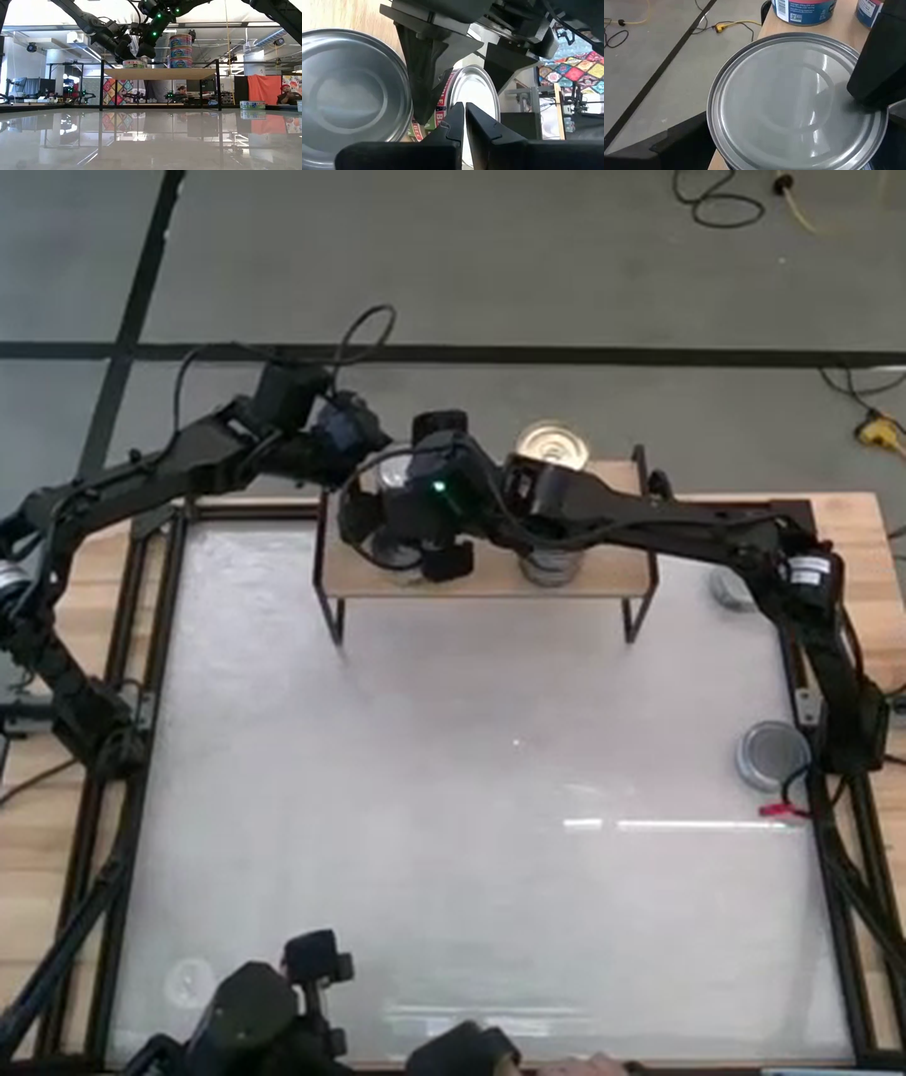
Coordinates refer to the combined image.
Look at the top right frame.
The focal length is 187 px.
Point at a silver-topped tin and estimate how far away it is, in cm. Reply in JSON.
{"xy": [792, 109], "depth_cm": 8.4}
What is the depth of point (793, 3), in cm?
19.9
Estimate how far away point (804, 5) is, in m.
0.197
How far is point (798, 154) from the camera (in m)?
0.072
